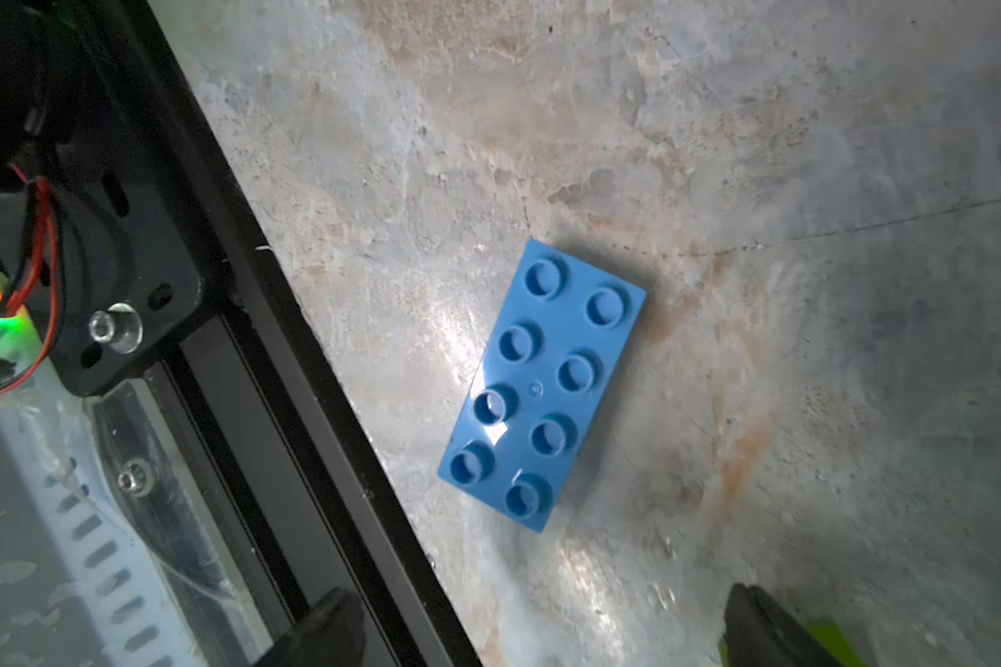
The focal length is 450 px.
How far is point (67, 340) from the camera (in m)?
0.154
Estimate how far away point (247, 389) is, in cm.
15.1
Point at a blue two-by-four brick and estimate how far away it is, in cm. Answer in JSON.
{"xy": [571, 312], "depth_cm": 11.2}
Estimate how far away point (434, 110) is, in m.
0.131
